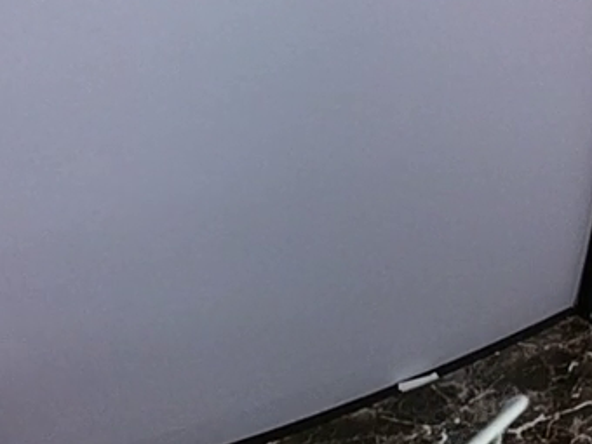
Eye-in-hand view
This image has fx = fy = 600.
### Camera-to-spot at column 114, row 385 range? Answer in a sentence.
The distance between the lens and the spot at column 114, row 385 is 63.2 cm.

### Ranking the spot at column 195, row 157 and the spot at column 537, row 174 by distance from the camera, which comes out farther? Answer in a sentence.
Measured from the camera, the farther of the spot at column 195, row 157 and the spot at column 537, row 174 is the spot at column 537, row 174.

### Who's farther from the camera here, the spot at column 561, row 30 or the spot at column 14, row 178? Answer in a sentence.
Between the spot at column 561, row 30 and the spot at column 14, row 178, the one lying at greater depth is the spot at column 561, row 30.

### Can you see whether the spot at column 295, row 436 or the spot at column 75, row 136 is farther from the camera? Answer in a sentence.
Comparing how far the spot at column 295, row 436 and the spot at column 75, row 136 are from the camera, the farther is the spot at column 295, row 436.

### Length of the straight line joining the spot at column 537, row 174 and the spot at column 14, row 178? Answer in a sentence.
The straight-line distance between the spot at column 537, row 174 and the spot at column 14, row 178 is 67.0 cm.

